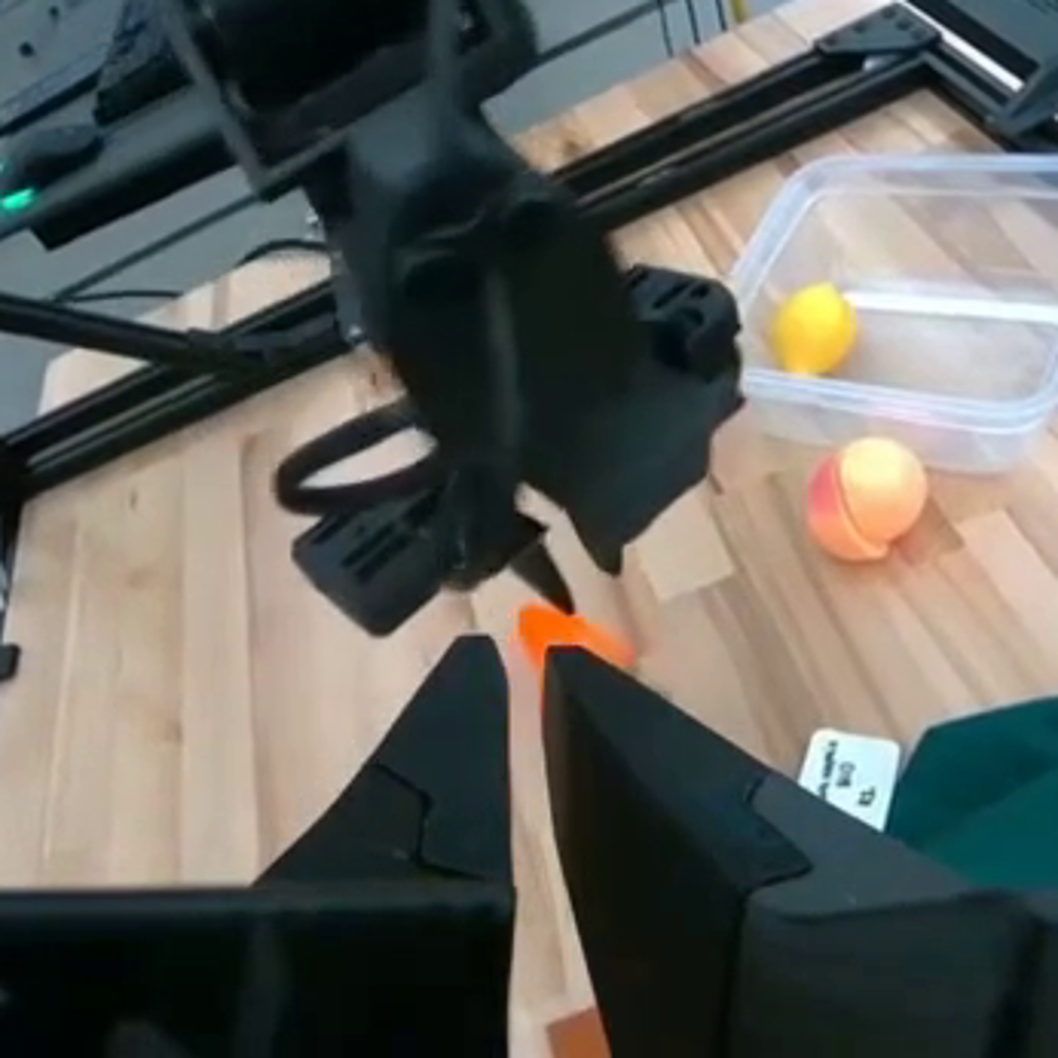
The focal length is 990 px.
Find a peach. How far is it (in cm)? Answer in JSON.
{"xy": [866, 481], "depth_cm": 44.5}
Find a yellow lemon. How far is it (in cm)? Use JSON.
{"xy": [814, 334], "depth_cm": 51.7}
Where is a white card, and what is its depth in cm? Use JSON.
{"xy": [848, 772], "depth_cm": 40.9}
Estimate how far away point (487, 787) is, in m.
0.071
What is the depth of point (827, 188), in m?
0.561
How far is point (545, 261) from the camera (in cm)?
22.2
